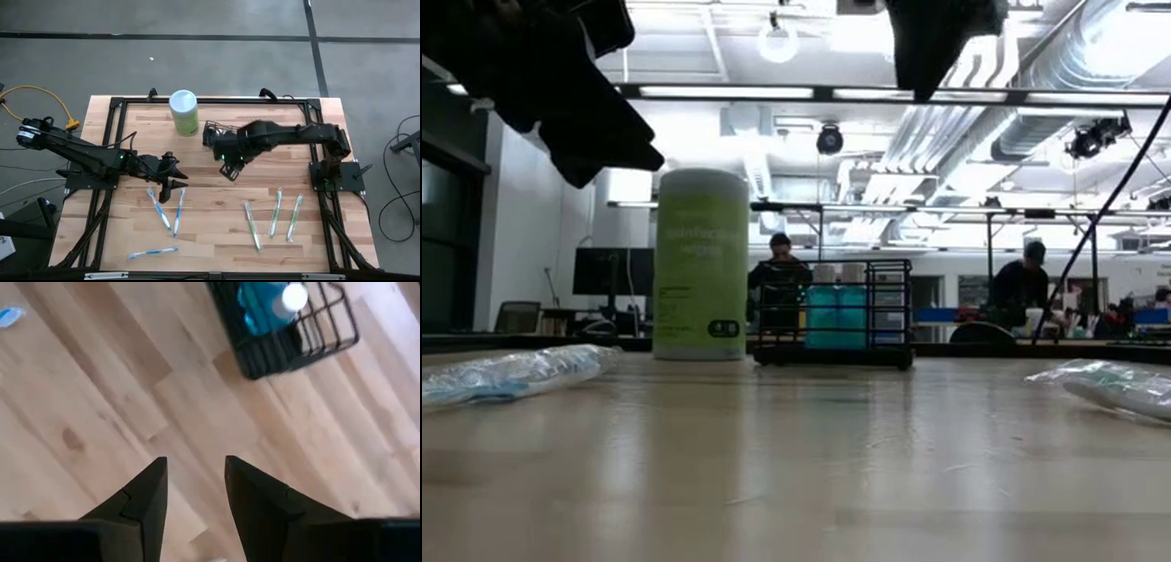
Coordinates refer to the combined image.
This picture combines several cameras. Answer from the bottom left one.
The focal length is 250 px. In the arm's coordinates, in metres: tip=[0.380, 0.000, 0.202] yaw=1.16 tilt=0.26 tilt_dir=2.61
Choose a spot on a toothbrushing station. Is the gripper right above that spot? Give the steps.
Toothbrushing station: at (284, 317)
Going straight down, the gripper lands at: (179, 420)
Offset right in the image ≈ 0.090 m
Offset up in the image ≈ 0.101 m
Image right, in the arm's axes = (cos(yaw), sin(yaw)) = (cos(1.16), sin(1.16)) = (0.399, 0.917)
Image up, in the arm's axes = (-sin(yaw), cos(yaw)) = (-0.917, 0.399)
Move = offset right × image right + offset up × image up = 0.090 × (0.399, 0.917) + 0.101 × (-0.917, 0.399) = (-0.057, 0.123) m
Goal = tip + move = (0.380, 0.000) + (-0.057, 0.123) = (0.323, 0.123) m
Distance to move = √((-0.057)² + 0.123²) = 0.136 m
Lined up (within 0.02 m)? 0.136 ≥ 0.02, so no
